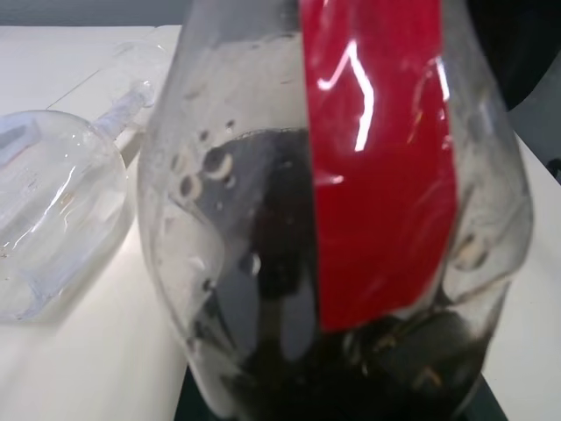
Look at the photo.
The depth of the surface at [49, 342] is 16 cm.
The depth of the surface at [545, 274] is 19 cm.
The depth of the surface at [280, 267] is 9 cm.
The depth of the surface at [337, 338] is 8 cm.
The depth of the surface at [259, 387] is 8 cm.
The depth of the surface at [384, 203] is 10 cm.
